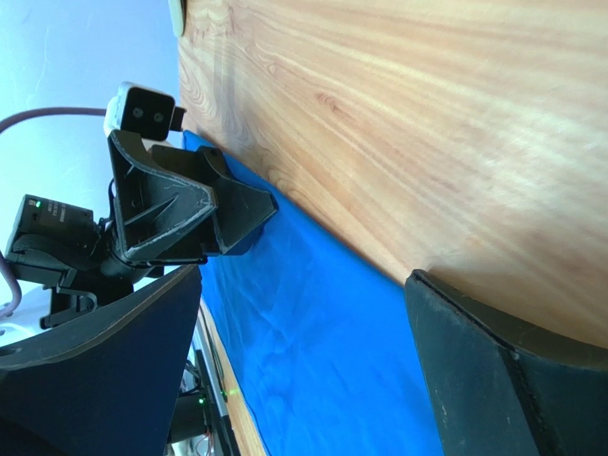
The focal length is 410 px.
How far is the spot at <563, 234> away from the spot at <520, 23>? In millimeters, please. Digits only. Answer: 54
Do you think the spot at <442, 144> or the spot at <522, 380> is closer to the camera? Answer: spot at <522, 380>
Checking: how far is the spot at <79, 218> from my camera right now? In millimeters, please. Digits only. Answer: 347
